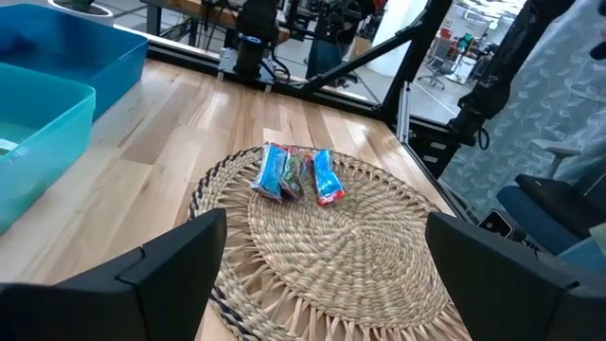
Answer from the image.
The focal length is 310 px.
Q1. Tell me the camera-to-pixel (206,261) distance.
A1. 8.9 cm or so.

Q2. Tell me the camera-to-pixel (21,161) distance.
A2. 23.3 cm or so.

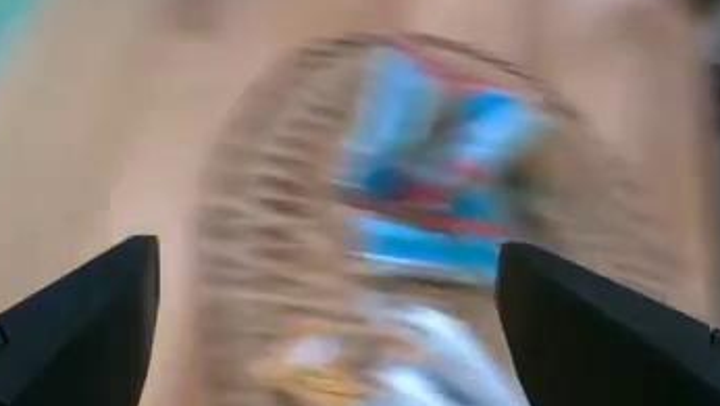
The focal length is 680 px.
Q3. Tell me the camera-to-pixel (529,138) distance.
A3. 48.9 cm or so.

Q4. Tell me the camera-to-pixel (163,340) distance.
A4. 33.1 cm or so.

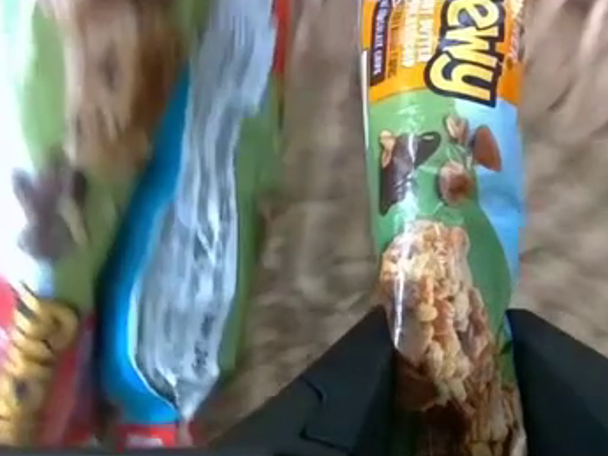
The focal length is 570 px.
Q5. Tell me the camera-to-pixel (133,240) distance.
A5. 11.5 cm or so.

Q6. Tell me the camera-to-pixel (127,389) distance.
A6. 11.3 cm or so.

